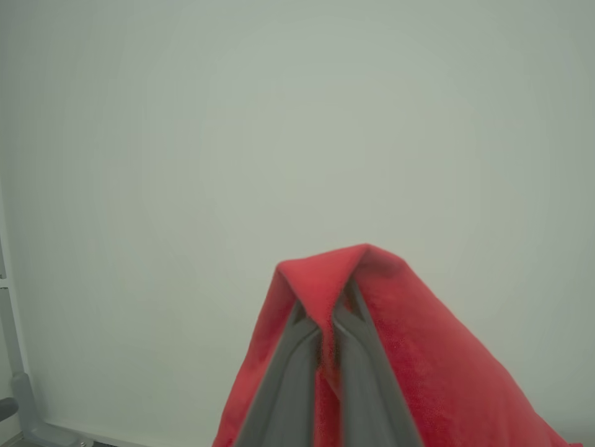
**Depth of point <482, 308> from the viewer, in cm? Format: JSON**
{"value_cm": 55.5}

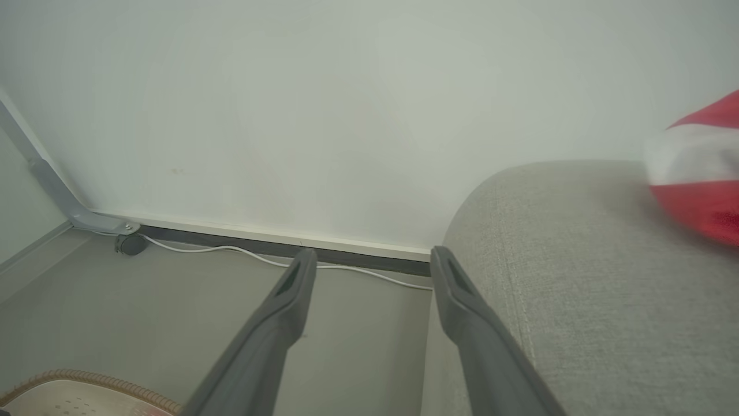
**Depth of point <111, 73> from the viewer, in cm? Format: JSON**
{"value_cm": 50.5}

